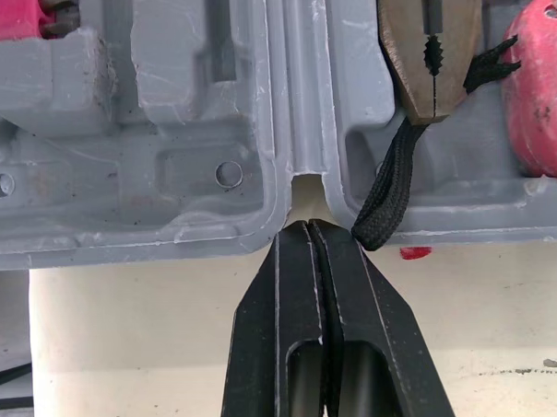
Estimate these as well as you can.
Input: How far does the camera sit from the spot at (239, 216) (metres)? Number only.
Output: 0.094
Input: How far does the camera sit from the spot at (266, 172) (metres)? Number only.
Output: 0.094
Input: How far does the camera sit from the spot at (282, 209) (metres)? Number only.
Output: 0.092
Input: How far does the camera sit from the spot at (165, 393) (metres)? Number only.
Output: 0.122
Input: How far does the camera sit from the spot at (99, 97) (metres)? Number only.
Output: 0.106
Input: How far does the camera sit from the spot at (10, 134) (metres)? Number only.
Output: 0.118
